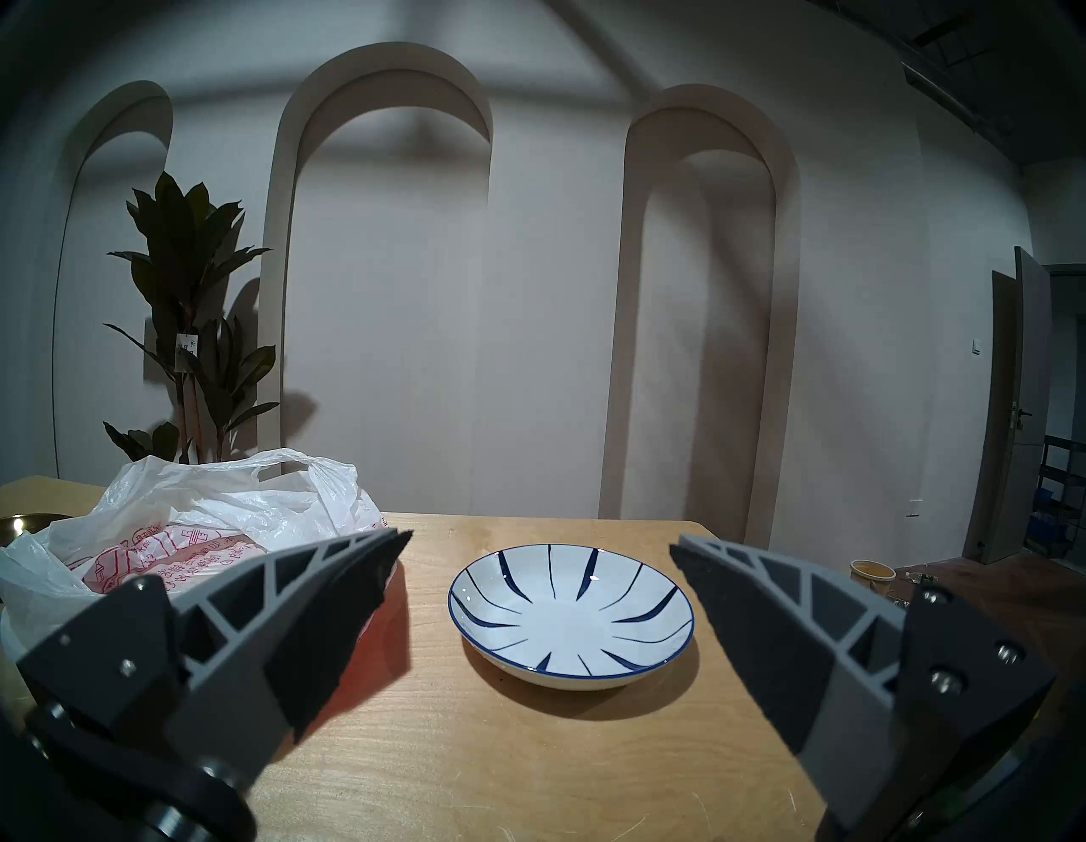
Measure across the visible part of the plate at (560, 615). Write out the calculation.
Real size ≈ 19.7 cm
Edge pixels: (449, 606), (692, 628)
Apparent size = √((692 − 449)² + (628 − 606)²) = 244 px
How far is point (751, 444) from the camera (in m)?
1.96
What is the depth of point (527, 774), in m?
0.21
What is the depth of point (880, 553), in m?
1.90
